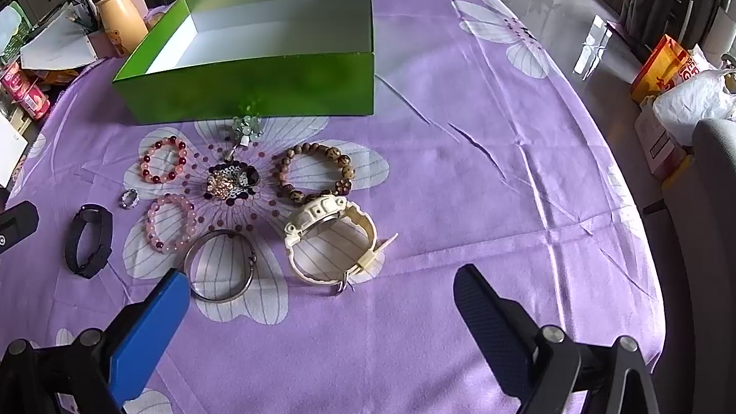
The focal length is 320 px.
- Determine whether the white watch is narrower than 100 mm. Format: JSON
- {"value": true}
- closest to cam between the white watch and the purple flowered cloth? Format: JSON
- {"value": "white watch"}
